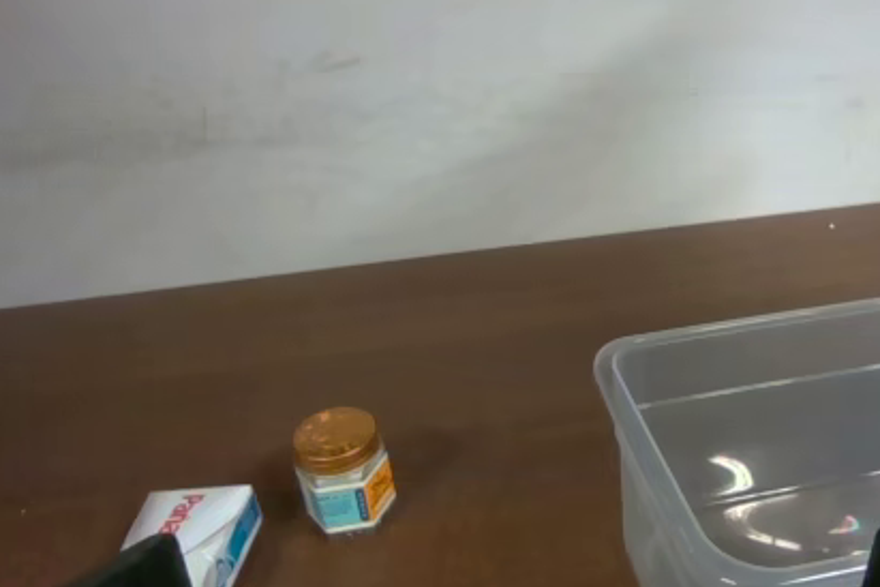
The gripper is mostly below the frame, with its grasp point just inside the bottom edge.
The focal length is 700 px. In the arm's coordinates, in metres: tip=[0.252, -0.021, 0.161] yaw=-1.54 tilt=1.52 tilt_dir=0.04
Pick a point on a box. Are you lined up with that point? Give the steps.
Box: pixel (833, 420)
Going straight down, the gripper lands: below the image
Offset right in the image ≈ 0.132 m
Offset up in the image ≈ 0.195 m
Image right, in the arm's axes = (cos(yaw), sin(yaw)) = (cos(-1.54), sin(-1.54)) = (0.031, -1.000)
Image up, in the arm's axes = (-sin(yaw), cos(yaw)) = (1.000, 0.031)
Move = offset right × image right + offset up × image up = 0.132 × (0.031, -1.000) + 0.195 × (1.000, 0.031) = (0.199, -0.126) m
Goal = tip + move = (0.252, -0.021) + (0.199, -0.126) = (0.451, -0.147) m
Distance to move = √(0.199² + (-0.126)²) = 0.236 m
Lined up (within 0.02 m)? 0.236 ≥ 0.02, so no
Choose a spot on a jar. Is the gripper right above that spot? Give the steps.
Jar: pixel (343, 468)
Going straight down, the gripper lands: below the image
Offset right in the image ≈ -0.095 m
Offset up in the image ≈ 0.179 m
Image right, in the arm's axes = (cos(yaw), sin(yaw)) = (cos(-1.54), sin(-1.54)) = (0.031, -1.000)
Image up, in the arm's axes = (-sin(yaw), cos(yaw)) = (1.000, 0.031)
Move = offset right × image right + offset up × image up = -0.095 × (0.031, -1.000) + 0.179 × (1.000, 0.031) = (0.176, 0.101) m
Goal = tip + move = (0.252, -0.021) + (0.176, 0.101) = (0.428, 0.080) m
Distance to move = √(0.176² + 0.101²) = 0.203 m
Lined up (within 0.02 m)? 0.203 ≥ 0.02, so no
